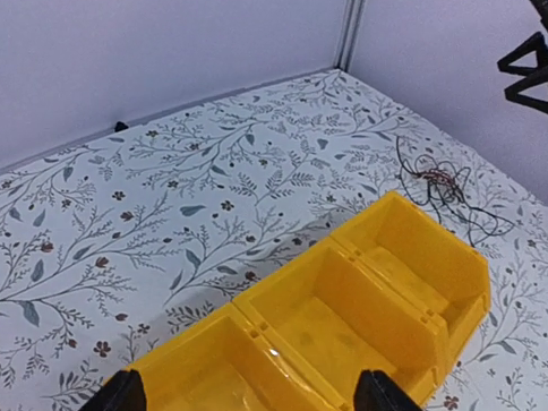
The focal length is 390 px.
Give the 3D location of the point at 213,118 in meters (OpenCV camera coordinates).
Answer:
(-0.101, -0.146, 0.631)

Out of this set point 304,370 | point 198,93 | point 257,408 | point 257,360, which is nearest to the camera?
point 304,370

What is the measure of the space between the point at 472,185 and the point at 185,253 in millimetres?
487

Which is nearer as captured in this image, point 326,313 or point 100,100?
point 326,313

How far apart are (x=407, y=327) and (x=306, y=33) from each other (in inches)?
26.00

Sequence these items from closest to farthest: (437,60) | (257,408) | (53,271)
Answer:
(257,408) < (53,271) < (437,60)

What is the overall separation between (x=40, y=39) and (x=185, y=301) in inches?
15.54

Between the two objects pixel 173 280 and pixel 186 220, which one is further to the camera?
pixel 186 220

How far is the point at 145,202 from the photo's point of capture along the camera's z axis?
47.0 centimetres

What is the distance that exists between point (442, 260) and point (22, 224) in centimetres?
50.6

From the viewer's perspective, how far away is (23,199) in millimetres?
436

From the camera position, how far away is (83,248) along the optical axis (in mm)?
403

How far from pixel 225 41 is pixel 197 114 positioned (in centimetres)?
15.1

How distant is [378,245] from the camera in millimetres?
472

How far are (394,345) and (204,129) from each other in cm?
43.0

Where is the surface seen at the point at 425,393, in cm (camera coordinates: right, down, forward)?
(13.8, 16.9, 30.4)

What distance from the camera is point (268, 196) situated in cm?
51.3

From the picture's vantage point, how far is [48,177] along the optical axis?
473 mm

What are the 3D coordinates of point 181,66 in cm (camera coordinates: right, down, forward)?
(-15.6, -23.9, 61.9)

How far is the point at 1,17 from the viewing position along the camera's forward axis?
0.36 metres

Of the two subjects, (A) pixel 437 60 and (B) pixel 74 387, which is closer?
(B) pixel 74 387

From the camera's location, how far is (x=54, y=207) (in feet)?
1.44

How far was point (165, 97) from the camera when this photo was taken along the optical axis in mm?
638
